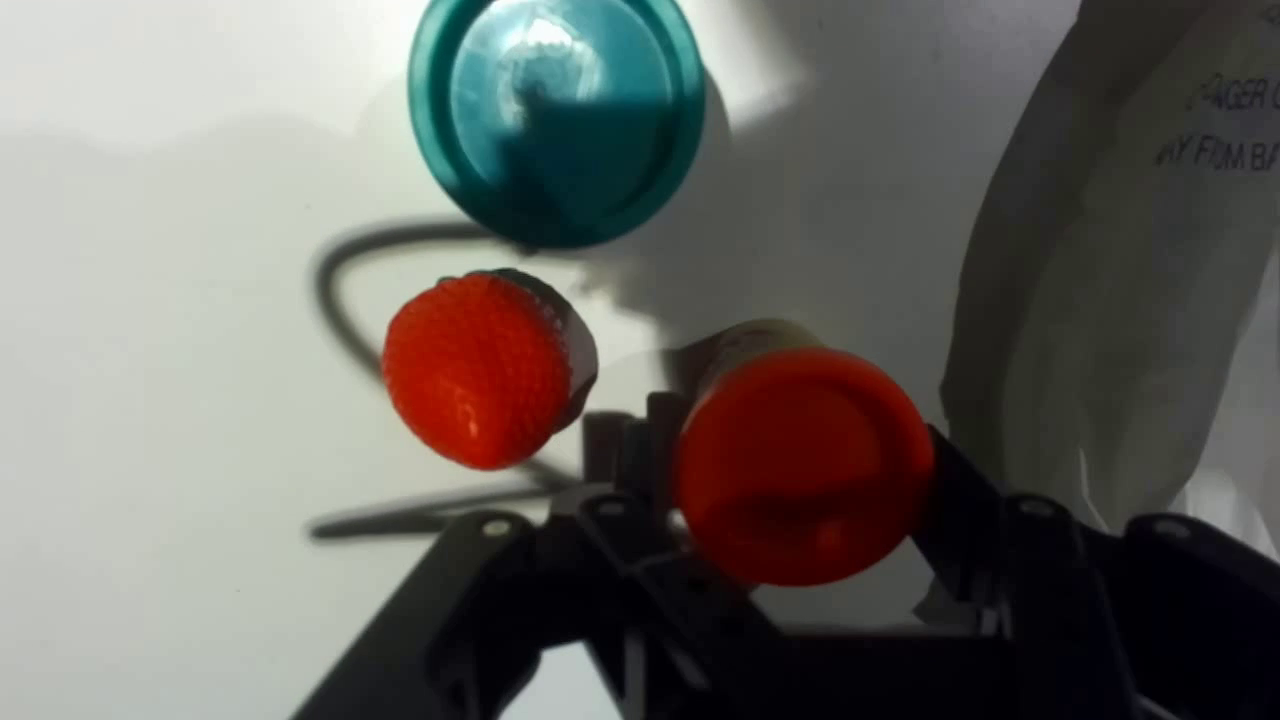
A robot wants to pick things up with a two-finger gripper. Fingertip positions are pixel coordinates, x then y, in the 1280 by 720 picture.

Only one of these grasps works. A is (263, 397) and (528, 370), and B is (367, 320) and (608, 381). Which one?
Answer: B

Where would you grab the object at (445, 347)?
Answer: [[370, 270], [602, 427]]

